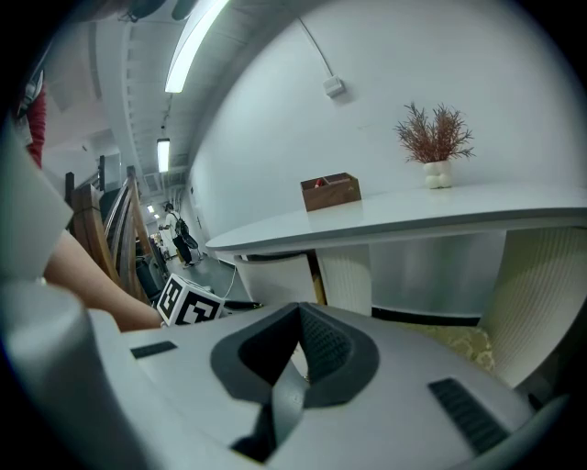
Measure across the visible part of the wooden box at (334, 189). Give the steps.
Physical size ≈ 19.9 cm
Edges: (302, 197), (359, 184)
Size in pixels = √((359 - 302)² + (197 - 184)²) = 58 px
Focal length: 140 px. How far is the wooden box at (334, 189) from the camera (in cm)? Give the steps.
Distance = focal length × physical size / size in pixels = 140 × 19.9 / 58 = 48.0 cm
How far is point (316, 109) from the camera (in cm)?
61.3
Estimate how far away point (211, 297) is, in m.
0.18
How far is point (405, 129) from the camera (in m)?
0.34
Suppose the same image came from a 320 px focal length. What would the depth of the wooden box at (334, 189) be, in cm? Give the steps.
Distance = focal length × physical size / size in pixels = 320 × 19.9 / 58 = 109.8 cm
